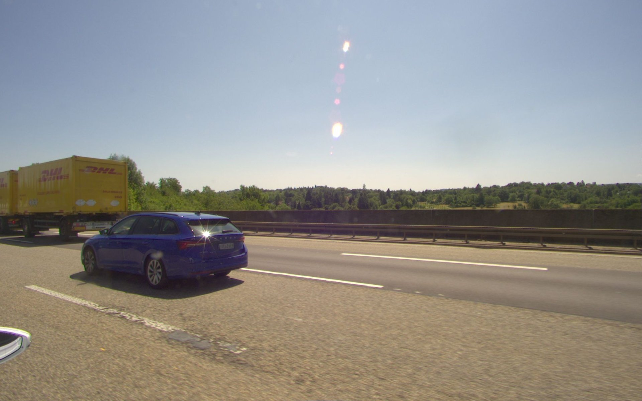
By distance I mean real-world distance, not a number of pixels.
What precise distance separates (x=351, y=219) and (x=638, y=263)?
11249mm

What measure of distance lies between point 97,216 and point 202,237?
15.8 meters

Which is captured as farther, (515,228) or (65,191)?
(65,191)

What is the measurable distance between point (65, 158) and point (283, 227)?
1137 cm

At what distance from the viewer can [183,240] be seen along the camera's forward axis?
6028 millimetres

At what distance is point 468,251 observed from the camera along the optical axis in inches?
472

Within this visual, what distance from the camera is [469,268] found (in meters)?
8.51

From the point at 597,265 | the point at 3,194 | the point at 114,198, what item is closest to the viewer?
the point at 597,265

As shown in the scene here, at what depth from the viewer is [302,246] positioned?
13692mm

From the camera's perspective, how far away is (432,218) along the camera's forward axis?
50.9 feet

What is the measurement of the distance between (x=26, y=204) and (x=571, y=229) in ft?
91.0

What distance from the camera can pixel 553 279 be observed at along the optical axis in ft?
23.7

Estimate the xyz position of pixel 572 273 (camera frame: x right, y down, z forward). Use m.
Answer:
(6.03, 1.55, 7.87)

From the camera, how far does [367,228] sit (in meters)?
16.0

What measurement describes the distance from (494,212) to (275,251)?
945 cm

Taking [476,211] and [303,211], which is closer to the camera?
[476,211]

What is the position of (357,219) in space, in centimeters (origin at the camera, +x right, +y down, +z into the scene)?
(196, 64, 1758)

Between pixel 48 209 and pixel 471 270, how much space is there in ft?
67.3

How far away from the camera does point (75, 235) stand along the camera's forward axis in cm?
1619

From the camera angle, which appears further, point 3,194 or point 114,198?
point 3,194

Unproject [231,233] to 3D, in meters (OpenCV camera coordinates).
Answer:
(-1.76, 0.50, 6.41)

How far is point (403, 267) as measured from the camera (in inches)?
341

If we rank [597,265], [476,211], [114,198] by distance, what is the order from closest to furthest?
1. [597,265]
2. [476,211]
3. [114,198]
